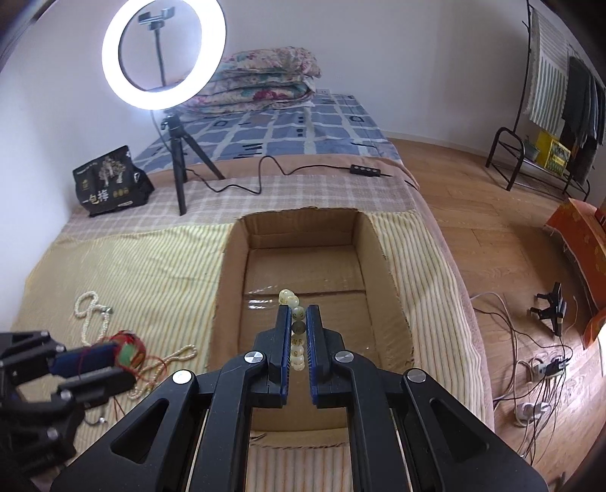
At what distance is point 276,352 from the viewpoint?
0.081 metres

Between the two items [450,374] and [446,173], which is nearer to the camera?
[450,374]

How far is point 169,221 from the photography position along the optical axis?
0.402 metres

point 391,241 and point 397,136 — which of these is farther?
point 397,136

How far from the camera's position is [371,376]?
67 millimetres

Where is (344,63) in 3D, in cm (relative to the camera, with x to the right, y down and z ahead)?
(28.9, -119.3, 109.5)

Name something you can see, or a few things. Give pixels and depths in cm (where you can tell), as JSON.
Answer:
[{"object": "black bag", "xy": [110, 181], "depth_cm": 40.5}, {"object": "box", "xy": [303, 265], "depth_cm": 30.7}, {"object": "pale bead bracelet", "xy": [297, 333]}, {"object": "tripod", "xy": [177, 167], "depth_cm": 38.9}]

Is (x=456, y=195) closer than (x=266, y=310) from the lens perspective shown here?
No

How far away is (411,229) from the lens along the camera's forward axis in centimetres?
34.4

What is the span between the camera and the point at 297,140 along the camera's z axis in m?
0.663

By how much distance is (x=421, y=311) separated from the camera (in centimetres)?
25.4

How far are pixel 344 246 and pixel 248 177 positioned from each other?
28.1cm

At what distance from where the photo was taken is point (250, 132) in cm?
74.3

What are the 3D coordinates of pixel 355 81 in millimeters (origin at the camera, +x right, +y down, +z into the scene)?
(368, -1110, 1186)

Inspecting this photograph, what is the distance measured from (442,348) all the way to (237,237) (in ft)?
0.944

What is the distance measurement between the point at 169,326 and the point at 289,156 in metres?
0.457

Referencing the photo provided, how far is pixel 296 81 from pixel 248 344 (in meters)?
1.059

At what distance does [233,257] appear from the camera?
0.268 m
